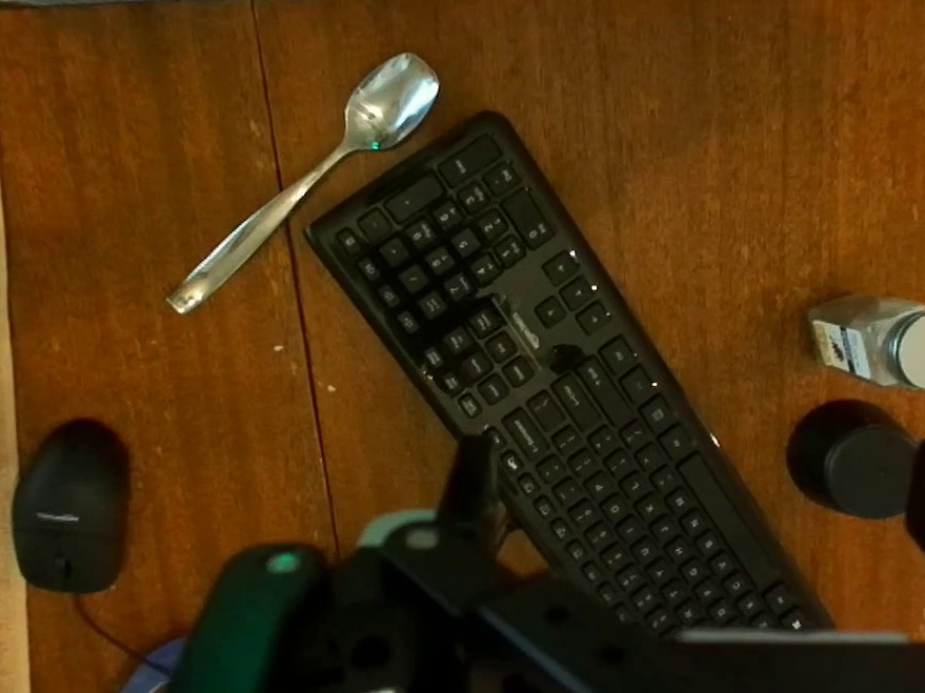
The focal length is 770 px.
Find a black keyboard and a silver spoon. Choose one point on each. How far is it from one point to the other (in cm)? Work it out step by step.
Black keyboard: pixel (453, 250), depth ≈ 45.9 cm
Silver spoon: pixel (393, 98), depth ≈ 44.0 cm
Offset across the image ≈ 9.0 cm
Depth offset = 45.9 − 44.0 = 1.9 cm
Distance = √(offset across the image² + depth offset²) = √(9.0² + 1.9²) = 9.2 cm
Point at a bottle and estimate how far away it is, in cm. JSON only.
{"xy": [892, 343], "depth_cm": 42.2}
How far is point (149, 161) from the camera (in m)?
0.444
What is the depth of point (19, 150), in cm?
43.4
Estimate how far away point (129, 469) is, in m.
0.473
